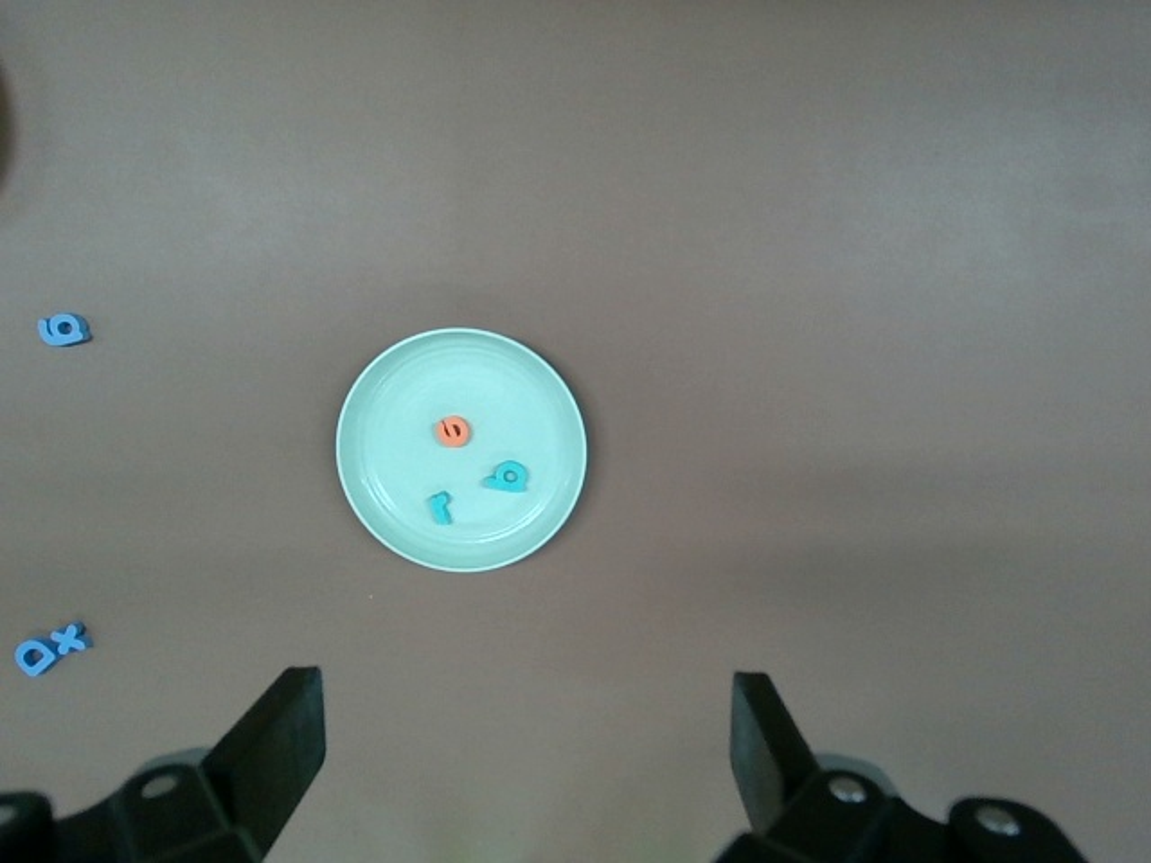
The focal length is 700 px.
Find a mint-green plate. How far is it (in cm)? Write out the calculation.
Position in the image: (477, 376)
Edges: (337, 450), (585, 450)
Apparent size = 585 - 337 = 248 px
Real size: about 19.8 cm
Distance from the camera = focal length * real size / apparent size = 700 * 19.8 / 248 = 55.9 cm
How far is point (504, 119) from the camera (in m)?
0.533
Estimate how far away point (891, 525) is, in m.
0.592
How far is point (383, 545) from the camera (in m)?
0.594
